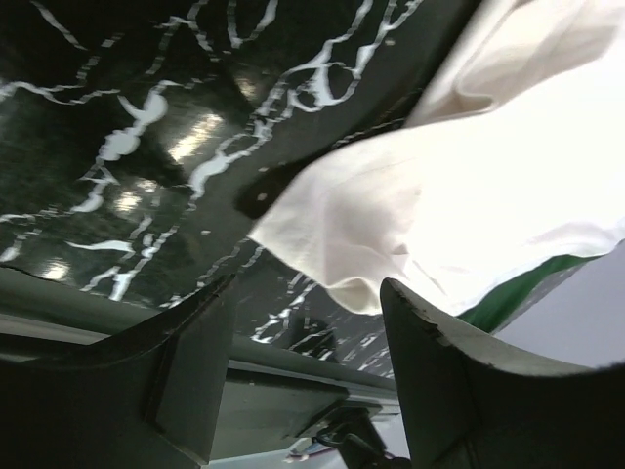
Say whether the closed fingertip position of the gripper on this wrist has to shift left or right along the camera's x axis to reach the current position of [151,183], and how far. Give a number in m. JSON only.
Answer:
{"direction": "left", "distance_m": 0.059}

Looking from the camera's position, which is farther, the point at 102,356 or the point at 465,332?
the point at 465,332

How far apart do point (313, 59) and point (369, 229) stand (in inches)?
3.63

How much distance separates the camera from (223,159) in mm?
150

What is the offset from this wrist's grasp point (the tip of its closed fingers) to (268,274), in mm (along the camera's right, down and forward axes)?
(-24, 1, 69)

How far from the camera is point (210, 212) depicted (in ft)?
0.543

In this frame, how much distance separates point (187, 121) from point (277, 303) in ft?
0.469

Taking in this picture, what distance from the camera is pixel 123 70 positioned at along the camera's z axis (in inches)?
4.37

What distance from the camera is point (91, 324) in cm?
17.7

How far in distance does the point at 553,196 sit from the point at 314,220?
0.291 m

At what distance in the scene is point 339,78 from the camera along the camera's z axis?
0.151 m

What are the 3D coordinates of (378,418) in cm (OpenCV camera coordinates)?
(12.2, 34.3, 71.9)

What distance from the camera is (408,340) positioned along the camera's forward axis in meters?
0.112

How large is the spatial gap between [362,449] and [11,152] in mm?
516

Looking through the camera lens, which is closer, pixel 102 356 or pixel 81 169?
pixel 102 356

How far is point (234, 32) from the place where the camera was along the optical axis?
119 millimetres

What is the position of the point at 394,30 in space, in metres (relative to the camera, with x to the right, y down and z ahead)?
(0.031, -0.081, 0.148)

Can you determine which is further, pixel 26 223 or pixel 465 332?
pixel 26 223

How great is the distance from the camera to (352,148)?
177mm

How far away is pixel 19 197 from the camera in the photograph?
12.1cm

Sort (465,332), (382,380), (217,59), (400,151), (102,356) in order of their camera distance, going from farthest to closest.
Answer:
(382,380) > (400,151) > (217,59) > (465,332) > (102,356)

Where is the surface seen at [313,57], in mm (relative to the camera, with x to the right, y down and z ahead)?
(0, -66, 139)

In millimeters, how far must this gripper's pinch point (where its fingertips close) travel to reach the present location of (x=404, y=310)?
44

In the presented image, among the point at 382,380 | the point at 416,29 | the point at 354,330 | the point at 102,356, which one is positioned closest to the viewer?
the point at 102,356

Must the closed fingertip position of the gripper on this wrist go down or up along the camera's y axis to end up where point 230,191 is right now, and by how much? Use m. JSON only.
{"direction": "up", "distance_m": 0.039}

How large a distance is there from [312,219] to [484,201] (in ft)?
0.579

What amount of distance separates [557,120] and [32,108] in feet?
0.965
